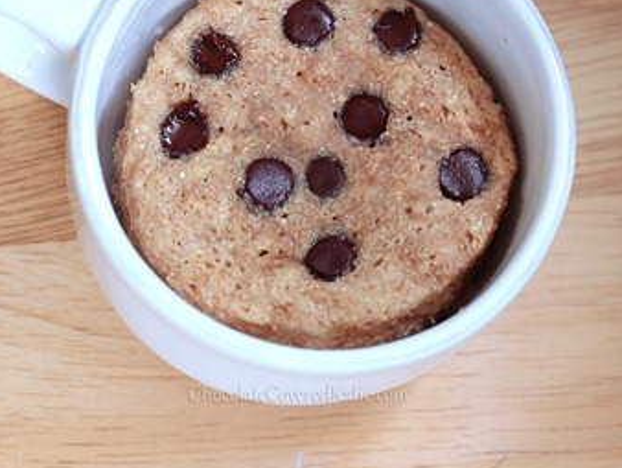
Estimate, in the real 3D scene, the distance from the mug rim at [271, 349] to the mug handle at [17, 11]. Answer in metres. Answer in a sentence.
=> The segment joining the mug rim at [271, 349] and the mug handle at [17, 11] has a length of 0.08 metres.
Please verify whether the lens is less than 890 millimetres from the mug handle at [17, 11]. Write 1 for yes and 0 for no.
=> 1
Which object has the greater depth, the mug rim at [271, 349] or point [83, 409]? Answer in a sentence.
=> As for the mug rim at [271, 349] and point [83, 409], the farther away is point [83, 409].
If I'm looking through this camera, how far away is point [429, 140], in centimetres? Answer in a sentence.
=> In camera coordinates, point [429, 140] has a depth of 42 centimetres.
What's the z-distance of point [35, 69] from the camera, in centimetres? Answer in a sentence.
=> The estimated depth of point [35, 69] from the camera is 43 centimetres.
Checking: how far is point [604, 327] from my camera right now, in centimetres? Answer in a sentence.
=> The estimated depth of point [604, 327] from the camera is 45 centimetres.
